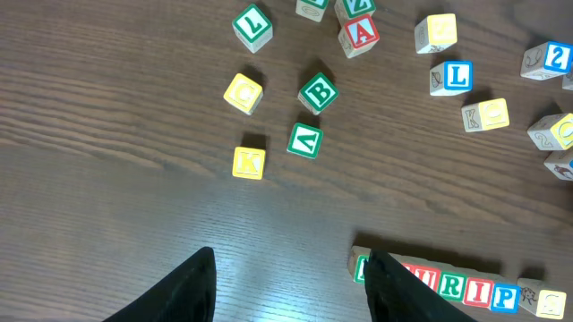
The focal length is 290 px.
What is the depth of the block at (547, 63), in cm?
30.6
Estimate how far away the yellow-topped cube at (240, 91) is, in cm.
28.1
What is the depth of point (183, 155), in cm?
32.1
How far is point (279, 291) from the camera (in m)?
0.33
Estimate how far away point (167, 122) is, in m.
0.32
